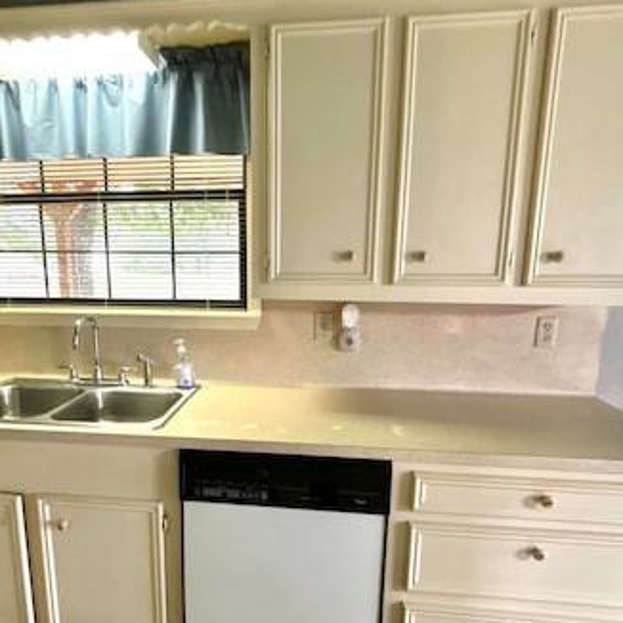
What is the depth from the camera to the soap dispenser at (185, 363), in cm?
217.6
